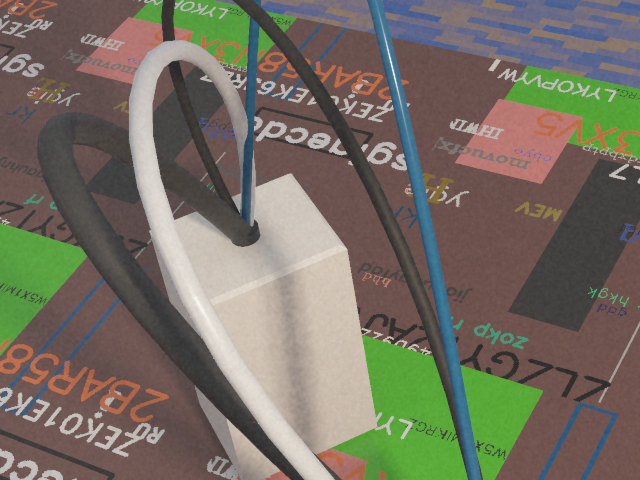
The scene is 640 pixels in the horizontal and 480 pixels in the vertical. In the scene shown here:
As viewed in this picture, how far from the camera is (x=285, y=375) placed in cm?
64.2

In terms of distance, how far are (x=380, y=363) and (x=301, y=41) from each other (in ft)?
0.918

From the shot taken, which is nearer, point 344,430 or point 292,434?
point 292,434

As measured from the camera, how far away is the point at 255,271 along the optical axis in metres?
0.607

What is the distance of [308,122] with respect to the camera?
0.867 metres

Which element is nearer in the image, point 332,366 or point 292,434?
point 292,434

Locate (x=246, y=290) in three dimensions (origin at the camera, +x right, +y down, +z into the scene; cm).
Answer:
(-3.0, 2.1, 60.2)

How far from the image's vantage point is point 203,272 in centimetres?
61.0

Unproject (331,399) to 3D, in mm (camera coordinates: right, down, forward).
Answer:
(5, 72, 664)

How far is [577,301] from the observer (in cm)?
73.3

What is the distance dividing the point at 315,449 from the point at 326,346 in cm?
6.3

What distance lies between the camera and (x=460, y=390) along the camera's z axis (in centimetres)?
42.5

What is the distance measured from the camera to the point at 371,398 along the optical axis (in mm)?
676

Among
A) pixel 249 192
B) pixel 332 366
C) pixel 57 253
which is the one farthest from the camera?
pixel 57 253

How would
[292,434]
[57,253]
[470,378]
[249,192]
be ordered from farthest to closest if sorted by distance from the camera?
[57,253]
[470,378]
[249,192]
[292,434]

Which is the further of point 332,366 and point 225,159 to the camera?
point 225,159

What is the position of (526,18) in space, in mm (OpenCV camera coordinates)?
(329, -353, 2353)

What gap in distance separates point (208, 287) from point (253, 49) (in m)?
0.107

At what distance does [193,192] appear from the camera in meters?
0.568

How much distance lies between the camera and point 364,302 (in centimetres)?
75.3

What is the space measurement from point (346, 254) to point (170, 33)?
0.121 metres

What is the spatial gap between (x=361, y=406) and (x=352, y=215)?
15.5 cm

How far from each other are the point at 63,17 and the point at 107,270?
2.019 feet
